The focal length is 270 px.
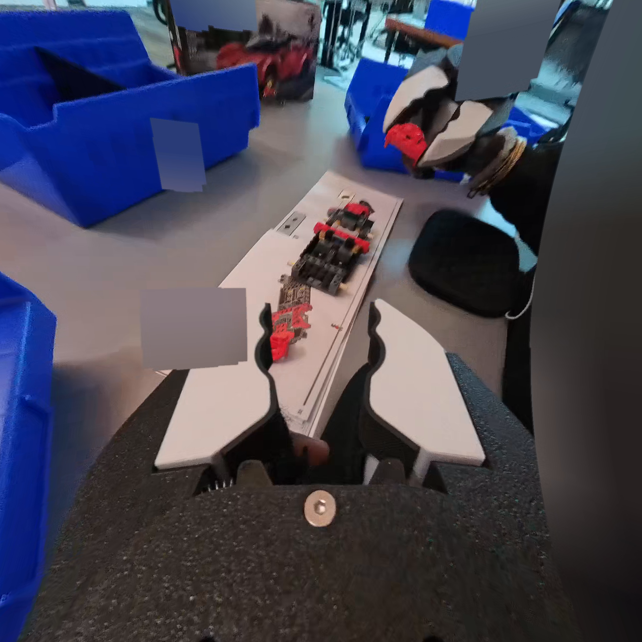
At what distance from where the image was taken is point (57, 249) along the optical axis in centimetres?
24.8

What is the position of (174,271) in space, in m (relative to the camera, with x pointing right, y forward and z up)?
(-0.141, 0.259, 0.048)

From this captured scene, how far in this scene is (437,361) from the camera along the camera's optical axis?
0.088 metres

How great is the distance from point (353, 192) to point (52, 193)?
0.341m

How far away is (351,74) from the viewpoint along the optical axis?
11.290 ft

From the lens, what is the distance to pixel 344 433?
0.179 m

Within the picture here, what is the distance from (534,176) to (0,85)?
0.608m

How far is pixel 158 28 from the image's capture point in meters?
3.151

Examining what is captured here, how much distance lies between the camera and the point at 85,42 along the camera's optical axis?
34.2 centimetres

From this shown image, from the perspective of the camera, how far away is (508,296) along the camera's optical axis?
296 mm

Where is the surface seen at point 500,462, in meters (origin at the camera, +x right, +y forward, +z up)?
(0.040, 0.060, -0.032)

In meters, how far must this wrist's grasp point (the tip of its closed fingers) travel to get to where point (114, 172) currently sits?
0.271

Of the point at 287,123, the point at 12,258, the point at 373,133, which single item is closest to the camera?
the point at 12,258

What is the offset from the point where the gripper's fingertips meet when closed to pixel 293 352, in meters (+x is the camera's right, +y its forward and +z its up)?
(-0.023, 0.083, -0.035)

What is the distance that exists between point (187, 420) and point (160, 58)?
378.7 cm

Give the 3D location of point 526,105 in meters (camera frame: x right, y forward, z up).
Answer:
(1.442, 1.894, 1.518)

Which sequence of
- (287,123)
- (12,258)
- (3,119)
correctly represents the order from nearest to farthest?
(3,119), (12,258), (287,123)

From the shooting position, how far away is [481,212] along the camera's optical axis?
1.430ft

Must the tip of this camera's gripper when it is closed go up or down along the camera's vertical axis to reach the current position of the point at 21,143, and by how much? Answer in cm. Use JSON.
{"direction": "up", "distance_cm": 12.2}

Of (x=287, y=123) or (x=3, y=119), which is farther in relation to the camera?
(x=287, y=123)

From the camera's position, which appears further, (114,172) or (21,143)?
(114,172)

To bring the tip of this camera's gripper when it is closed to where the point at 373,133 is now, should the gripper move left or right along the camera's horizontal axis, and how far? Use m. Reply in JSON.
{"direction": "right", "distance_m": 0.083}

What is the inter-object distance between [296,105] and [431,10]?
1.355 metres

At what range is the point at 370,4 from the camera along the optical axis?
327.9 centimetres

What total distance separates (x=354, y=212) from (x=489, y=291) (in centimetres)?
17.3

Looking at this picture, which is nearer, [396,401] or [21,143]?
[396,401]

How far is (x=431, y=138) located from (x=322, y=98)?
1.720 feet
